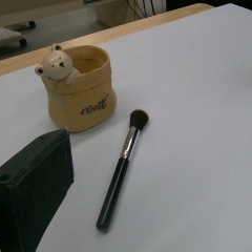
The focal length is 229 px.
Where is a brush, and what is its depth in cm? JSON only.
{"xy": [122, 168], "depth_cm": 23.4}
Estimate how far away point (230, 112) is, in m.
0.31
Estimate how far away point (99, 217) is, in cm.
19.9
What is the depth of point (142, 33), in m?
0.49
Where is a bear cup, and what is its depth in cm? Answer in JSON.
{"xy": [80, 97], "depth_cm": 24.8}
